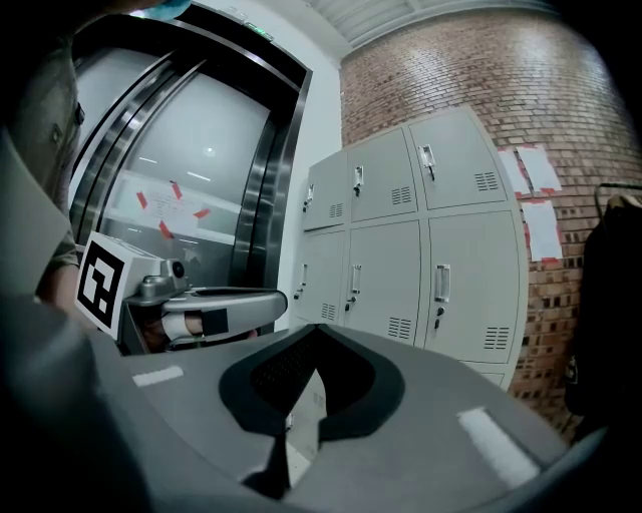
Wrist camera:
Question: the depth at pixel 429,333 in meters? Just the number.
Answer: 0.360

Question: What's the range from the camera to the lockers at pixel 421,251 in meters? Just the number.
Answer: 0.423

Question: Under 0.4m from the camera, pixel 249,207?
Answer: No

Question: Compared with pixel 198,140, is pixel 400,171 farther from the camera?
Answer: No

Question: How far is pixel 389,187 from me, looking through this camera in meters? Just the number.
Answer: 0.525

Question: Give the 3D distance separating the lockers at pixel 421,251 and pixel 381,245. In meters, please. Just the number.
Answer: 0.139

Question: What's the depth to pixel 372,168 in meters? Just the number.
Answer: 0.585

